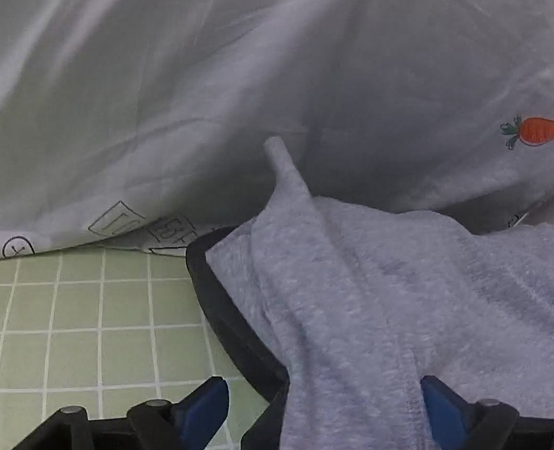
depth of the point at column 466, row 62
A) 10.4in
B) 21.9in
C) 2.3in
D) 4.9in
A)
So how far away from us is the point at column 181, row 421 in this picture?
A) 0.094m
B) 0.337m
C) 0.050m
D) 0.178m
A)
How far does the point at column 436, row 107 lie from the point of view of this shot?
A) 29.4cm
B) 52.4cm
A)
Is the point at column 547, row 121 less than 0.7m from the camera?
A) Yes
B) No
A)
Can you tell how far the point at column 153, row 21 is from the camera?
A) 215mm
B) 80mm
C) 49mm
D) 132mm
A)
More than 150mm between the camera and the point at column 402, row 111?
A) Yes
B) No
A)
